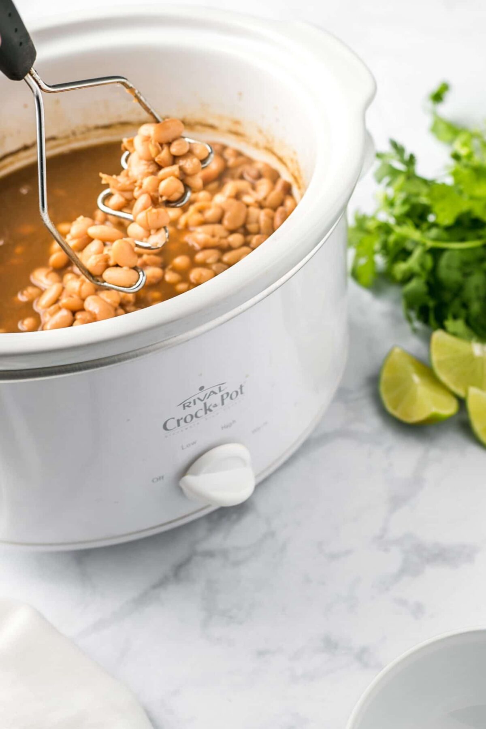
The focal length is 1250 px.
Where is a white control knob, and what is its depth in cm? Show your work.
Pixel: (221, 477)
Opposite edges: (184, 491), (250, 463)
Size in pixels = sqrt((250 - 184)**2 + (491 - 463)**2) = 72 px
Actual size ~ 3.9 cm
Distance = focal length * actual size / size in pixels = 1250 * 3.9 / 72 = 67.7 cm
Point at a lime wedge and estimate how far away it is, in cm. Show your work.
Pixel: (414, 390)
Opposite edges: (383, 362), (444, 419)
Size in pixels = sqrt((444 - 383)**2 + (419 - 362)**2) = 83 px
Actual size ~ 5.3 cm
Distance = focal length * actual size / size in pixels = 1250 * 5.3 / 83 = 79.8 cm
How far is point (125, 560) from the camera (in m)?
0.74
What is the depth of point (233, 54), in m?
0.76
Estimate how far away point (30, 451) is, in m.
0.64
